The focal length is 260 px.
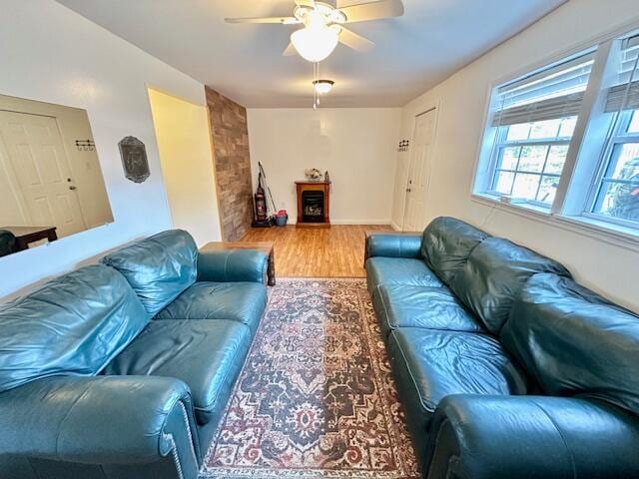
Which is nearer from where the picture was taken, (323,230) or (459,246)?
(459,246)

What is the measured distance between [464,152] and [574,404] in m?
2.45

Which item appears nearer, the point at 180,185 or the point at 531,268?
the point at 531,268

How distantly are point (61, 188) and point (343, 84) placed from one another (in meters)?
3.09

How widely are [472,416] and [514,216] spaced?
1.71 m

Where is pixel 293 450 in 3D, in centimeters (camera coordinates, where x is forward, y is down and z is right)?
(130, 105, -13)

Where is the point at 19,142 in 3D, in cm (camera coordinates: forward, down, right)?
(133, -50, -153)

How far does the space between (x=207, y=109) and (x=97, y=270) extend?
2.64 m

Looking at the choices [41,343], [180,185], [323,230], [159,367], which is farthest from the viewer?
[323,230]

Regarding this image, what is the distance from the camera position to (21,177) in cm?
135

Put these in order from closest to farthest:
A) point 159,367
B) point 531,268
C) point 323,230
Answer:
point 159,367, point 531,268, point 323,230

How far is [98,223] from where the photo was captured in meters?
1.83

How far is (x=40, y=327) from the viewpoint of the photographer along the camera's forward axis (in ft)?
3.53

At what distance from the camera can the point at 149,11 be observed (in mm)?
1594

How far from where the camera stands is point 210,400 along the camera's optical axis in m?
1.13

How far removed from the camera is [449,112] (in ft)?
10.1

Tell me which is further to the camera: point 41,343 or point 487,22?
point 487,22

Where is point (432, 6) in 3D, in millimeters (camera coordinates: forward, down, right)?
(1554, -1385, 673)

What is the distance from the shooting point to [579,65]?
1539mm

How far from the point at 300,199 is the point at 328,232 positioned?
946 mm

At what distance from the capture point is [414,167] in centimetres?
426

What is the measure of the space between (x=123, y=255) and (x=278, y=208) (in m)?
4.11

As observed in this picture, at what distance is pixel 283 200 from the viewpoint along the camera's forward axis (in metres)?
5.59
